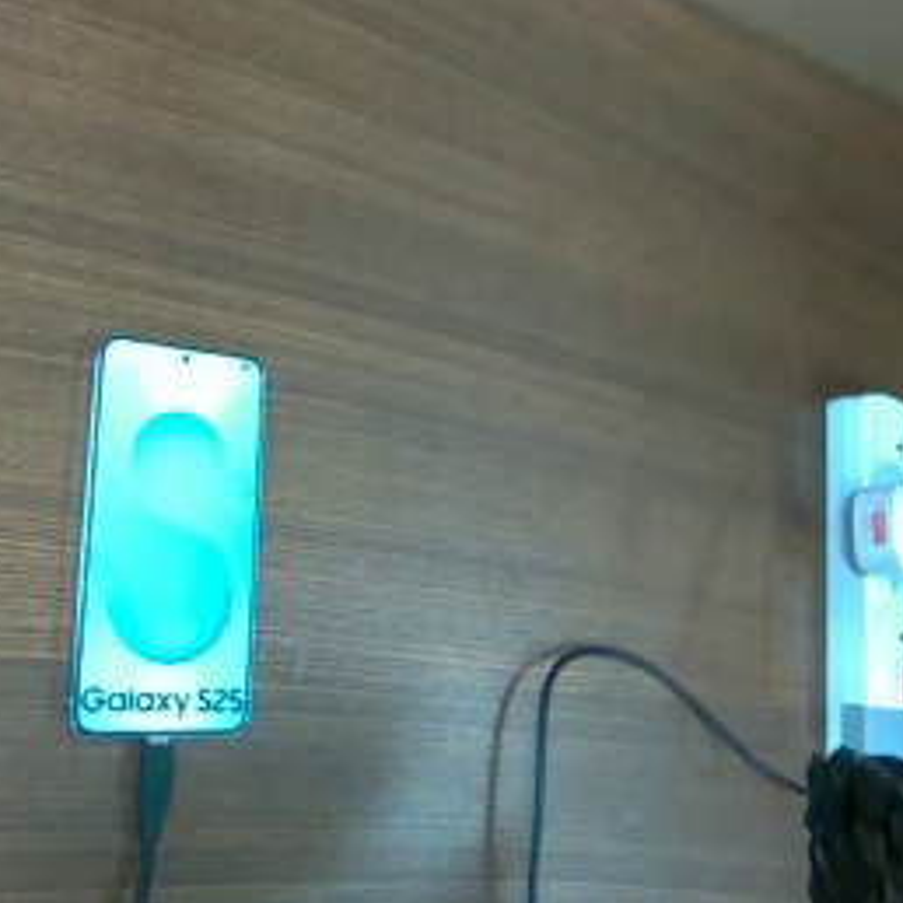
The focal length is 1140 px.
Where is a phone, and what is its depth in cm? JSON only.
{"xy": [180, 397], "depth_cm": 43.9}
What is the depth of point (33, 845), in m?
0.394
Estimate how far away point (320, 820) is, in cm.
45.2
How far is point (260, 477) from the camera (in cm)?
45.8
